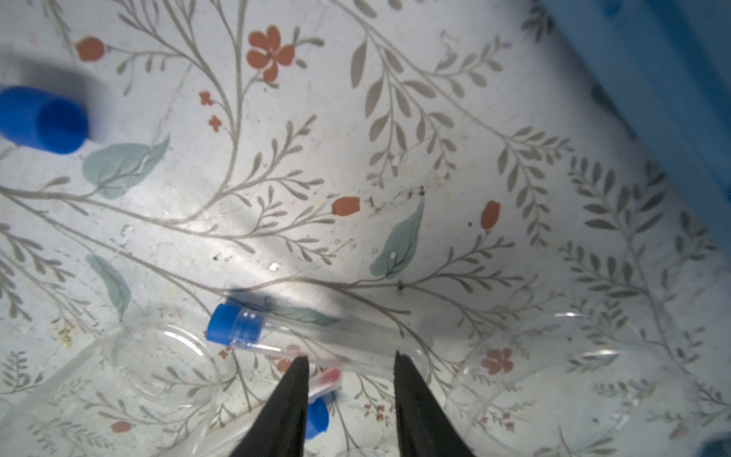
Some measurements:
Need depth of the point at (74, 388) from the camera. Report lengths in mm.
115 mm.
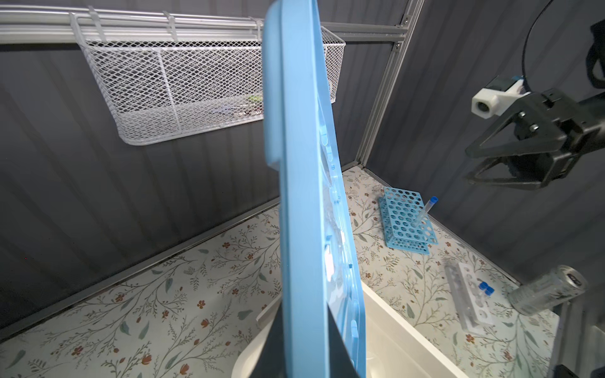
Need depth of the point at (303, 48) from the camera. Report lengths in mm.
61 mm.
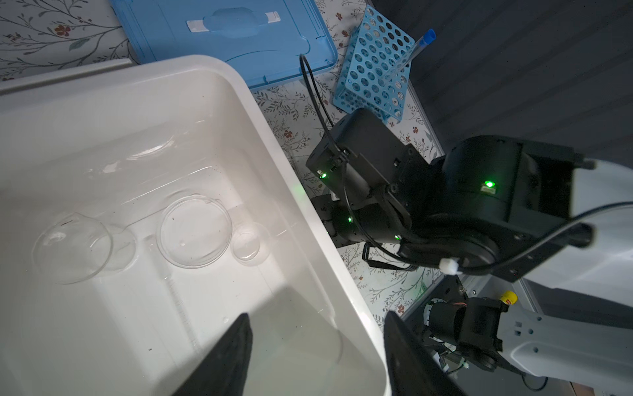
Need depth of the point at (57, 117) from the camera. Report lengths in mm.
153 mm.
